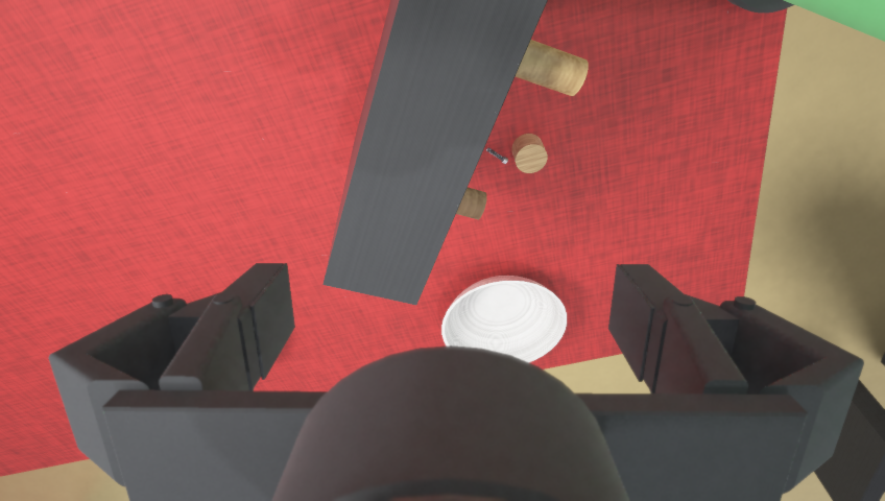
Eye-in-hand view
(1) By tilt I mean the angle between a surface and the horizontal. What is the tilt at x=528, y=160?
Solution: about 0 deg
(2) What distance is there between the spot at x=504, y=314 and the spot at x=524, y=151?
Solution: about 9 in
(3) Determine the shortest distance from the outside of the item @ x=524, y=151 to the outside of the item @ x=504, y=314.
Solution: about 4 in
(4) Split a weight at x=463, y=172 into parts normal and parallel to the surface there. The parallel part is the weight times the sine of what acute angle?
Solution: about 0 deg
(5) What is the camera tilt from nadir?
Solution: about 38 deg
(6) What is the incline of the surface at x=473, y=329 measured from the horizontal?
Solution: about 42 deg
